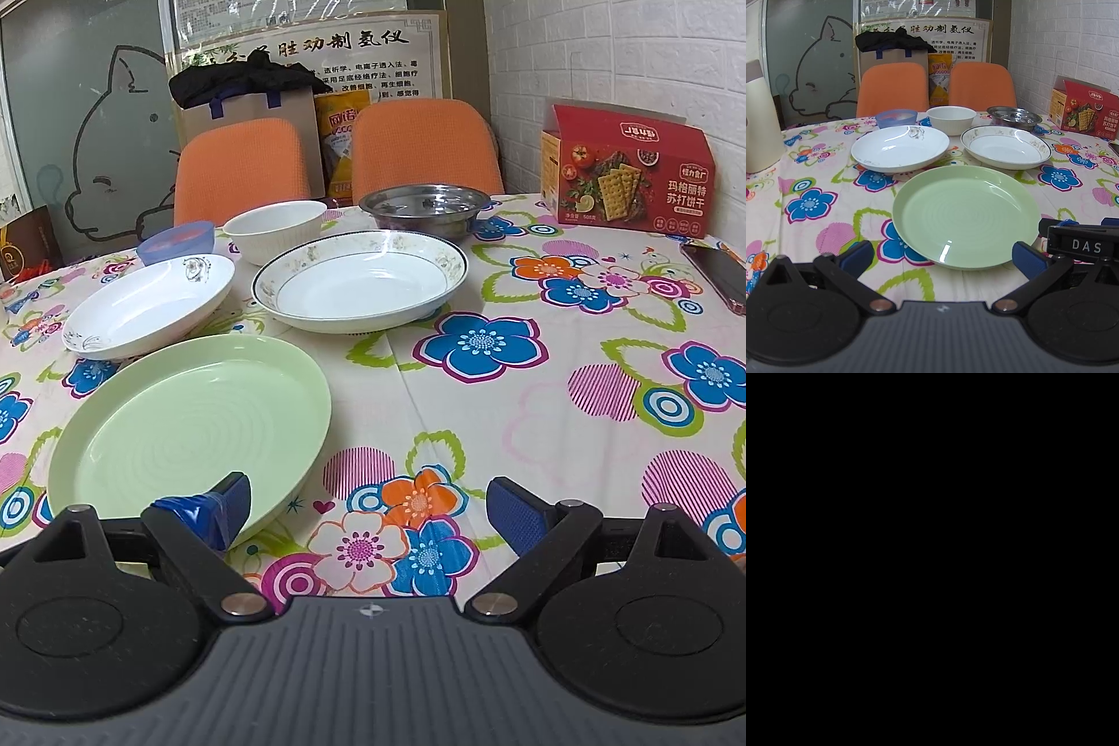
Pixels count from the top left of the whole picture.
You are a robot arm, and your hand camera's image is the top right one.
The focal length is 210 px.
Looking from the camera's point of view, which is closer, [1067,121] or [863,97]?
[1067,121]

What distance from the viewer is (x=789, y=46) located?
42.08 inches

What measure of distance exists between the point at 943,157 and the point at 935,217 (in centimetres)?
15.2

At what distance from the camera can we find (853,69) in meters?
1.273

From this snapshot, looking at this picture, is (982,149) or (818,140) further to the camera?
(818,140)

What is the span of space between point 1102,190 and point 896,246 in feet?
1.136

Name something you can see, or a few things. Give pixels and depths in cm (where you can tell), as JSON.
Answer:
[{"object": "steel bowl", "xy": [1014, 116]}, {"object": "blue bowl", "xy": [896, 117]}, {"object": "cream jug", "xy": [751, 115]}, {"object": "white plate", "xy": [899, 148], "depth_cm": 41.1}, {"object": "gold-rimmed plate", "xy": [1005, 146], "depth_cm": 41.3}, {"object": "green plate", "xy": [965, 214], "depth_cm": 25.8}]

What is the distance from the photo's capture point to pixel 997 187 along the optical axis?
0.971 feet

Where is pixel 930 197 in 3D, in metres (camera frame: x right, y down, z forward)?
(-0.003, 0.015, 0.284)

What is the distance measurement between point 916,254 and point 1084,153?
0.439 m

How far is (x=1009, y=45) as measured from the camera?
3.862 ft

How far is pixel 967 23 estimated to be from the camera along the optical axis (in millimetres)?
1092

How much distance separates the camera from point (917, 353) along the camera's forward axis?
0.040m

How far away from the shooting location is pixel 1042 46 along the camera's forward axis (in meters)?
0.823

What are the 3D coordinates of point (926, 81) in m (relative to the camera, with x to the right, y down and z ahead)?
(-0.035, -0.490, 0.913)

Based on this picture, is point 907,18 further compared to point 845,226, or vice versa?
point 907,18

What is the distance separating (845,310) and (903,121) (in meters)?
0.424

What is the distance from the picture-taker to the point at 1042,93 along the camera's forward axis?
921 millimetres
